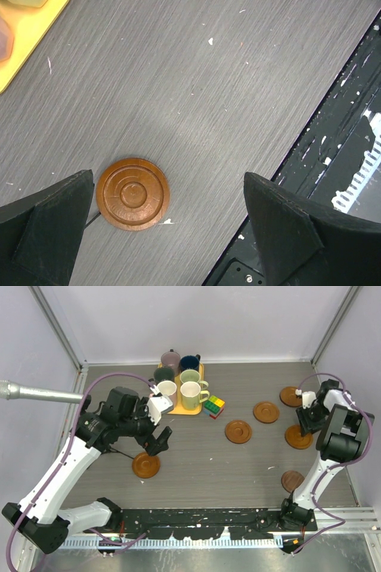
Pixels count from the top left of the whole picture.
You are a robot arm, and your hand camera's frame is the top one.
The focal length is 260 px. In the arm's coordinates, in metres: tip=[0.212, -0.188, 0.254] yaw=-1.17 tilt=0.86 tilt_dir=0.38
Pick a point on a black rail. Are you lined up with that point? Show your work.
Black rail: pixel (348, 119)
Where the gripper would land, going straight down: (166, 154)
Error right in the image ≈ 0.282 m
Error up in the image ≈ 0.054 m
Image right, in the arm's axes = (cos(yaw), sin(yaw)) = (cos(-1.17), sin(-1.17)) = (0.390, -0.921)
Image up, in the arm's axes = (-sin(yaw), cos(yaw)) = (0.921, 0.390)
Move = error right · image right + error up · image up = 0.282 · (0.390, -0.921) + 0.054 · (0.921, 0.390) = (0.160, -0.239) m
Goal = tip + move = (0.212, -0.188) + (0.160, -0.239) = (0.372, -0.427) m
Length of the move = √(0.160² + (-0.239)²) = 0.288 m
Lined up (within 0.02 m)? 0.288 ≥ 0.02, so no
